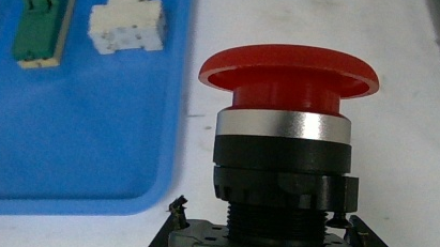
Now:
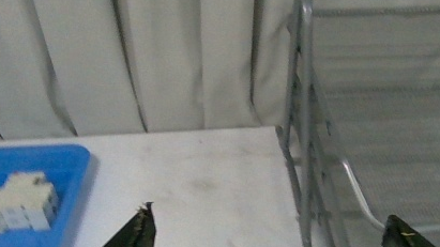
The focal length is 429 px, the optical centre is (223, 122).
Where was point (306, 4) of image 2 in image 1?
out of view
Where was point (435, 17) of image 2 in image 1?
out of view
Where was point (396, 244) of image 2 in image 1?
on the gripper
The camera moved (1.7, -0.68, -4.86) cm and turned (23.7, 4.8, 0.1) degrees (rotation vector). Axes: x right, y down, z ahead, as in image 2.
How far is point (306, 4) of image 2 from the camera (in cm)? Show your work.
In image 1: out of view, so can't triangulate
Depth by eye ~ 39.2 cm
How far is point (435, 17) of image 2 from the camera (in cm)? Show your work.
In image 1: out of view, so can't triangulate
Depth by eye ~ 52.4 cm
